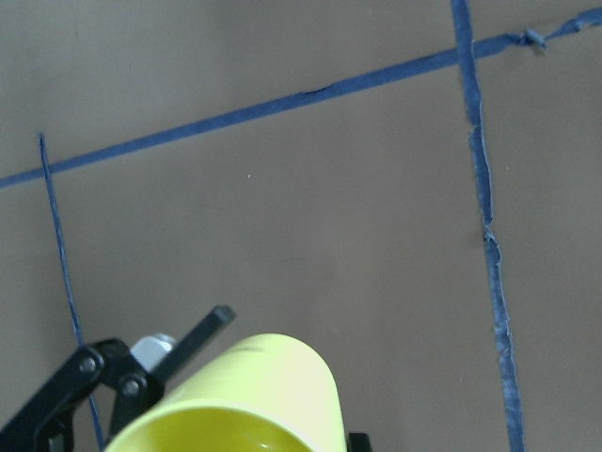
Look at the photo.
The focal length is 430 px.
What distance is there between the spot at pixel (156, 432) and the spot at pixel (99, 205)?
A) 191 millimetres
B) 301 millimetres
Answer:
B
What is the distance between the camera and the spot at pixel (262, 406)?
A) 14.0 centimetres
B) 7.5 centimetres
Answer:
A
